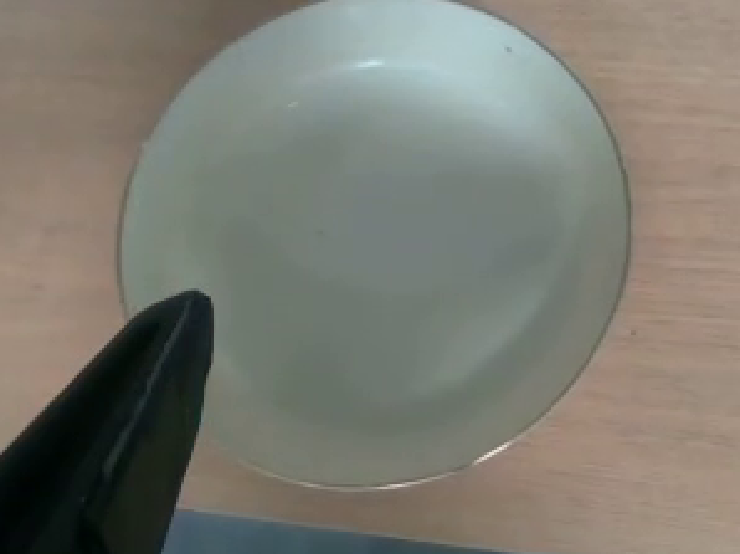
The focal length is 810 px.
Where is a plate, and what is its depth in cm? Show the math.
Position in the image: (381, 180)
Endpoints: (251, 32), (510, 442)
Apparent size = √((510 - 251)² + (442 - 32)²) = 485 px
Real size ≈ 15.3 cm
Depth = focal length × real size / apparent size = 810 × 15.3 / 485 = 25.6 cm
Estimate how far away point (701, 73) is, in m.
0.268
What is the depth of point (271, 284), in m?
0.259
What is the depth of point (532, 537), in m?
0.241
